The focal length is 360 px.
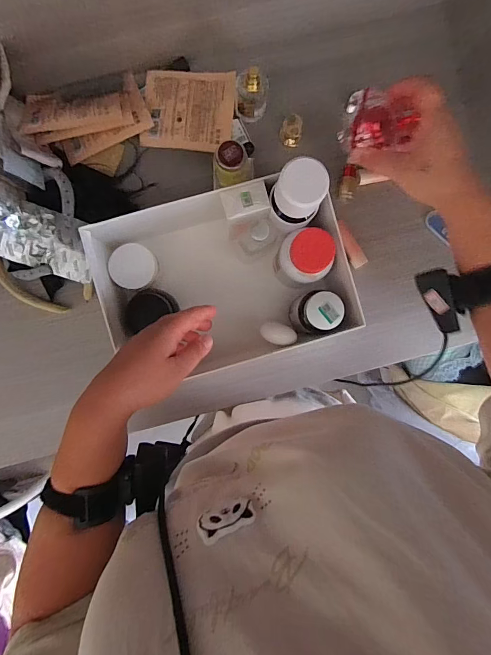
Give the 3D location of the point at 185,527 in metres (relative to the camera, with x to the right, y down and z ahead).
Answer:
(-0.046, 0.153, 0.280)

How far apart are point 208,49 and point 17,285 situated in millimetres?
423

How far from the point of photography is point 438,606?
0.179 metres

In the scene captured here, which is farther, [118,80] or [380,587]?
[118,80]

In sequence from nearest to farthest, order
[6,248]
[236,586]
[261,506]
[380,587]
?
[380,587], [236,586], [261,506], [6,248]

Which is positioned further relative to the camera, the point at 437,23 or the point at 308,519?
the point at 437,23

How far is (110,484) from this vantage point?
1.085ft

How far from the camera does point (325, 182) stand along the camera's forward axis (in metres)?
0.371

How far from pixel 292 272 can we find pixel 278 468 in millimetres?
244

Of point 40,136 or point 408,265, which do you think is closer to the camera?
point 40,136

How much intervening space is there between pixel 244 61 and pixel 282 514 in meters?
0.571

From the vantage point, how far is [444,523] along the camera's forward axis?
213mm

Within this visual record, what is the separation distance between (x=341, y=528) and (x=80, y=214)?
0.459 meters

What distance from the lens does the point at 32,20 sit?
0.440 metres

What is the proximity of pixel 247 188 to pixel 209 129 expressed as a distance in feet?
0.484

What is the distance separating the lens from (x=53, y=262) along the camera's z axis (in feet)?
1.545

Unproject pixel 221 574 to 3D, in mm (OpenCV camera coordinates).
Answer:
(-16, 159, 235)

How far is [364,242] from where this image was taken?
55.9 centimetres

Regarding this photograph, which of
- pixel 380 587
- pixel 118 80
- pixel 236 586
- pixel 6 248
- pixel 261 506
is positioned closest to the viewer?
pixel 380 587

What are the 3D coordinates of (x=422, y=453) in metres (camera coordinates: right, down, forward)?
(0.129, 0.092, 0.266)

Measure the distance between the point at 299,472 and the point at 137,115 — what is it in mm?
481

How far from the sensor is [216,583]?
9.07 inches

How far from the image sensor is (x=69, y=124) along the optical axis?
1.518 ft
